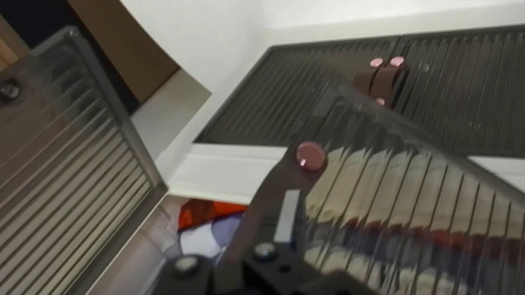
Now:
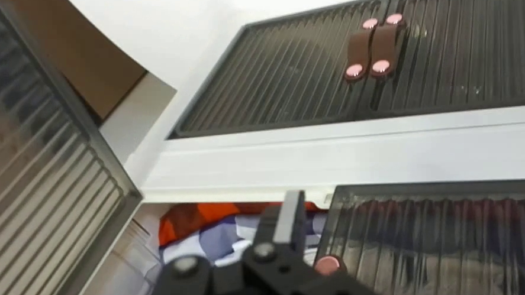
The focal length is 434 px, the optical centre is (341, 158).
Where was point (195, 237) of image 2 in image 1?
[208, 226]
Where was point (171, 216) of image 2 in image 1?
[191, 206]
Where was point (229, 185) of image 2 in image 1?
[240, 190]
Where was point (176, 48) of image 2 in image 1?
[212, 53]
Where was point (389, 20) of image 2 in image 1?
[393, 61]
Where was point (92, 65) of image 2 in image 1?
[135, 53]
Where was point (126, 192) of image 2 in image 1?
[155, 184]
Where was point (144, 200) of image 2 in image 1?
[169, 192]
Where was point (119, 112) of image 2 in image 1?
[155, 98]
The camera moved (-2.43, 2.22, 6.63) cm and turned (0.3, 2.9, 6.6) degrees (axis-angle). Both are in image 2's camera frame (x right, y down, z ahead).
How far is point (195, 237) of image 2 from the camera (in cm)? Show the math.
Match in image 1: (208, 226)
Lens distortion: small
With the camera's turn undone = (208, 226) rotated by (-0.3, -2.9, -6.6) degrees = (193, 246)
Shift in y = 246 − 237 = 9 px, too small to triangulate
Estimated depth ≈ 41.6 cm
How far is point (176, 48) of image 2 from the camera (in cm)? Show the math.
Match in image 1: (212, 53)
Lens distortion: small
With the camera's turn undone = (212, 53) rotated by (-0.3, -2.9, -6.6) degrees = (177, 71)
Shift in y = 71 − 48 = 23 px
Pixels from centre = 71 − 158 = -87 px
Depth = (focal length × move down − pixels from centre × move ahead) / shift = (434 × 2.22 − (-87) × 6.63) / 23 = (963.48 − (-576.81)) / 23 = 1540.29 / 23 = 67.0 cm
